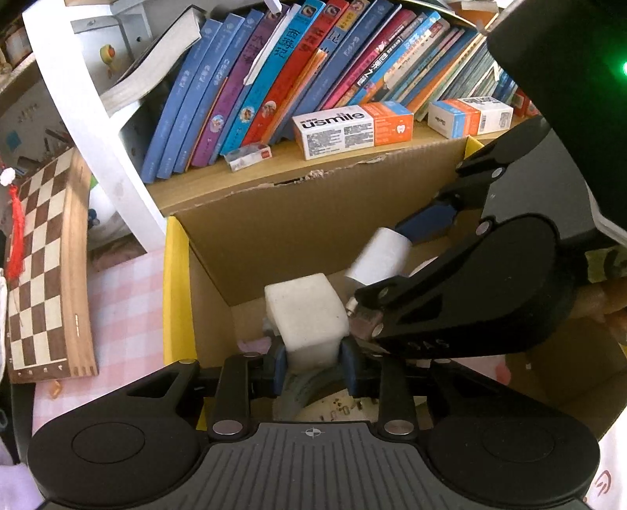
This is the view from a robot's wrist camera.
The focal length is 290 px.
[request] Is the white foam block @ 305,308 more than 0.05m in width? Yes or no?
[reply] No
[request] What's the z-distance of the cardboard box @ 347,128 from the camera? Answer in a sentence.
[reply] Relative to the camera, the cardboard box @ 347,128 sits at a depth of 0.309m.
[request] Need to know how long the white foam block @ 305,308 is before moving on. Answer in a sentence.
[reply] The object referred to as the white foam block @ 305,308 is roughly 0.051m long.
